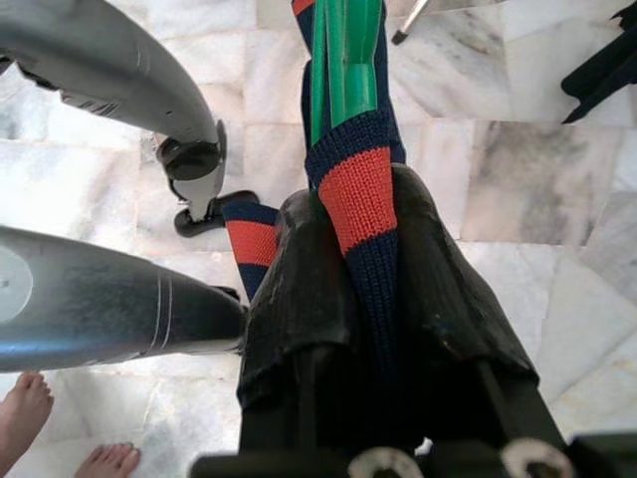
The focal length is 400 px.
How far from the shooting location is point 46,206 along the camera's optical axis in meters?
0.90

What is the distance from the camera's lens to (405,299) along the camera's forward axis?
0.06 meters

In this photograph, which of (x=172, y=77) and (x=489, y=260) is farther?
(x=489, y=260)

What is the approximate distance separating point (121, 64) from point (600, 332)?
1.00 meters

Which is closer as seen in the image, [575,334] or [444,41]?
[575,334]

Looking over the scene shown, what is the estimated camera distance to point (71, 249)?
0.28 meters

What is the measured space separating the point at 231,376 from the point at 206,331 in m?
0.47

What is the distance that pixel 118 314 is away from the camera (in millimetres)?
290

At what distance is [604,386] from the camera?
0.84 meters

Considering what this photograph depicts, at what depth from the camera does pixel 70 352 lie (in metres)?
0.27

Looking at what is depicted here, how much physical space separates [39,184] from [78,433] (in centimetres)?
54.6

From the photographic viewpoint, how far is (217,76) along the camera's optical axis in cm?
97.2

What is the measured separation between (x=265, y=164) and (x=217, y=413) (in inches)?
21.19

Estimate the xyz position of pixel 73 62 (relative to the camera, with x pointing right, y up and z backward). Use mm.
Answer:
(-203, 141, -327)

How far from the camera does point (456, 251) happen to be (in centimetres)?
6.2

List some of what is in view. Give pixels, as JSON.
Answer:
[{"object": "green hanger", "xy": [343, 56]}]

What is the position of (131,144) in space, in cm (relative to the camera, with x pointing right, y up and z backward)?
(-43.7, 20.7, -92.8)
